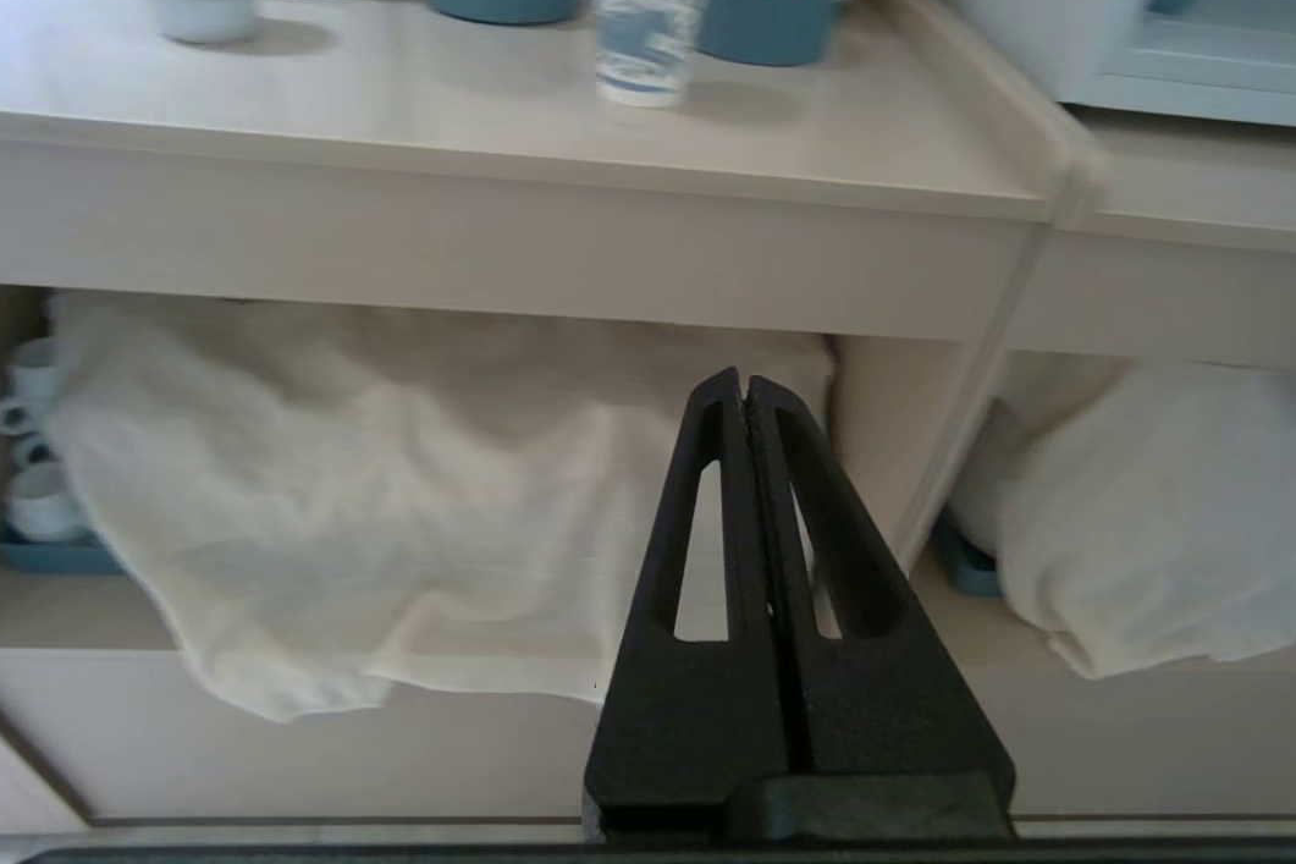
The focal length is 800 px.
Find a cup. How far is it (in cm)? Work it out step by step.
Position in the image: (47, 519)
Endpoints: (24, 469), (55, 541)
Apparent size = sqrt((55 - 24)^2 + (541 - 469)^2) = 78 px
Physical size: about 7.2 cm
Depth = focal length * physical size / apparent size = 800 * 7.2 / 78 = 73.8 cm
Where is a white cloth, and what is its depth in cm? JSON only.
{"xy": [367, 474], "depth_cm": 69.9}
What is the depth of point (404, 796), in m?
0.926
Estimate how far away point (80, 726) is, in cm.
78.5
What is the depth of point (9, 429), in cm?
73.5
